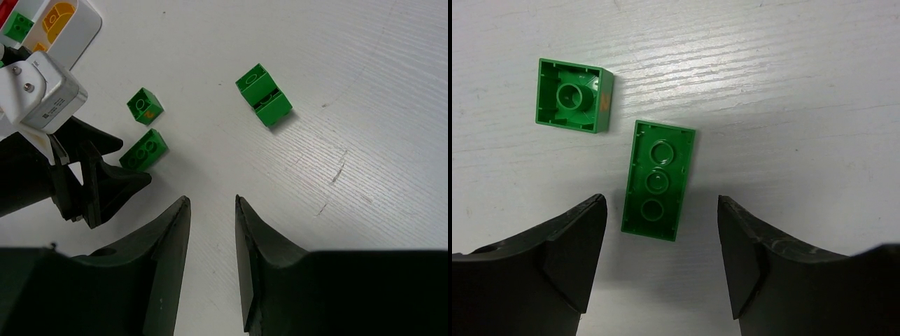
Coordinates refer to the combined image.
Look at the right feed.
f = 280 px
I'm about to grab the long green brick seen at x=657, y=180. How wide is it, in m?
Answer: 0.032 m.
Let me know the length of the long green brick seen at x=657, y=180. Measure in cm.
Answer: 6.4 cm.
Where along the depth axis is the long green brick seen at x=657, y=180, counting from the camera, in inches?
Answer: 6.1 in.
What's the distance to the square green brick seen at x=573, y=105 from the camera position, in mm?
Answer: 141 mm.
